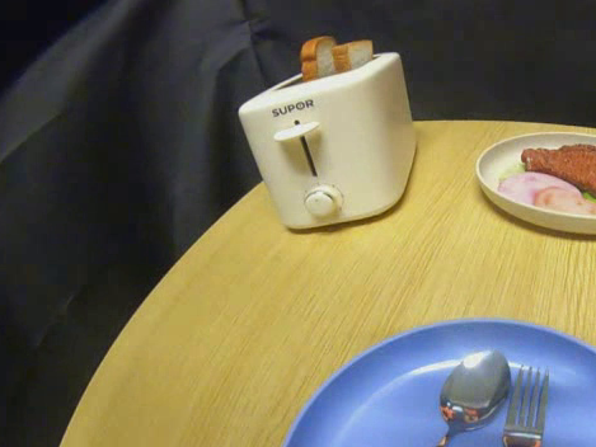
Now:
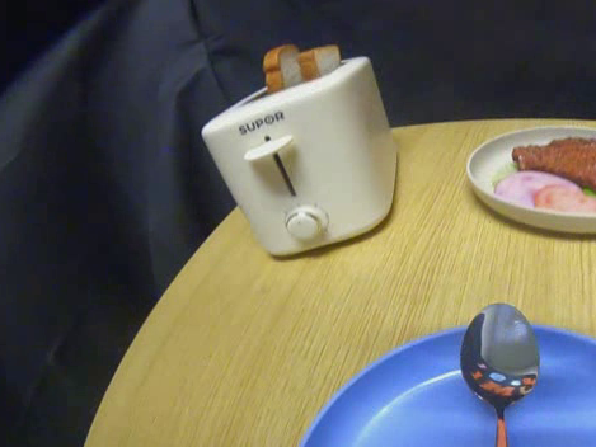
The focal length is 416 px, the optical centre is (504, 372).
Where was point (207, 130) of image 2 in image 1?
[243, 109]
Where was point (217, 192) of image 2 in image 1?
[245, 166]
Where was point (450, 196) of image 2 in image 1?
[459, 189]
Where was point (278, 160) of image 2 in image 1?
[304, 142]
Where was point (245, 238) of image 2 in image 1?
[266, 210]
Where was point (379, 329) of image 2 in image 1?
[375, 302]
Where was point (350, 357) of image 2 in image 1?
[344, 325]
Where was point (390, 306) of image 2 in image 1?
[388, 283]
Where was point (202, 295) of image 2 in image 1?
[218, 259]
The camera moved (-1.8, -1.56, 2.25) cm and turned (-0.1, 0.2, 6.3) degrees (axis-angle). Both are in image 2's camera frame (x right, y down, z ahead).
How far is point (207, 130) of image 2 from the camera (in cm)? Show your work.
Match in image 1: (243, 109)
Lens distortion: too large to triangulate
Estimated depth ≈ 19.5 cm
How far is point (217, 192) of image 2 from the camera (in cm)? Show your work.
Match in image 1: (245, 166)
Lens distortion: too large to triangulate
Estimated depth ≈ 58.7 cm
